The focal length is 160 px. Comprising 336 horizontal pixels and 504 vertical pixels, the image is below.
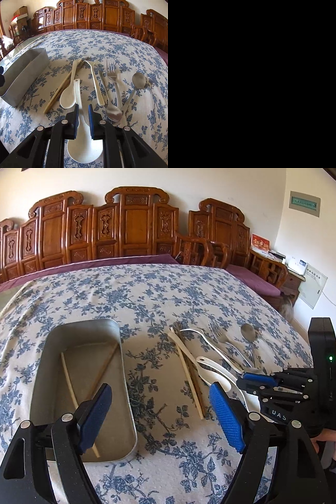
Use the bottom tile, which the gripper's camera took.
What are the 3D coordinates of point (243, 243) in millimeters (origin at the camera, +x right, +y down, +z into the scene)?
(790, -959, 1322)

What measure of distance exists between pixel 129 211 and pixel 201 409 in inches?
54.18

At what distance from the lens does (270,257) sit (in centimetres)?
132.9

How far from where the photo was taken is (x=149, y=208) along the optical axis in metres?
0.982

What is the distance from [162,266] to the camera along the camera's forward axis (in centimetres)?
65.0

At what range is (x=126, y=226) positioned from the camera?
1.018m

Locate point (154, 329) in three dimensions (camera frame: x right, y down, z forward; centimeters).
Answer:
(-2.7, -1.3, 32.1)

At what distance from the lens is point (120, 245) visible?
1.076m

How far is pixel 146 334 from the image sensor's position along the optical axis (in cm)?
31.0

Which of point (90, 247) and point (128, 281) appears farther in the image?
point (90, 247)

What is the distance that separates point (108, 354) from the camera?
0.839 feet

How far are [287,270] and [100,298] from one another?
1.369 metres

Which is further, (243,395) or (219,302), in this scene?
(219,302)

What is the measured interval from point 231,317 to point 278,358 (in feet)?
0.540

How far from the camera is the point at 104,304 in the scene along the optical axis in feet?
1.211

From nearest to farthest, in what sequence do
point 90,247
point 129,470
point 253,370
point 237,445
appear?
point 237,445, point 129,470, point 253,370, point 90,247

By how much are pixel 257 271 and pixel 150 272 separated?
1.269m

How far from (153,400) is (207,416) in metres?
0.081

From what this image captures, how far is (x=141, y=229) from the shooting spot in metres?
1.059

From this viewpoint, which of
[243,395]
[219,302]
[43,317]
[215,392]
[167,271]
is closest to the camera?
[215,392]

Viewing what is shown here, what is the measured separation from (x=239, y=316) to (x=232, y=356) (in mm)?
168

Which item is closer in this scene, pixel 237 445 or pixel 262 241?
pixel 237 445

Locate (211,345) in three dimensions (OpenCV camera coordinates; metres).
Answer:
(0.082, 0.017, 0.291)
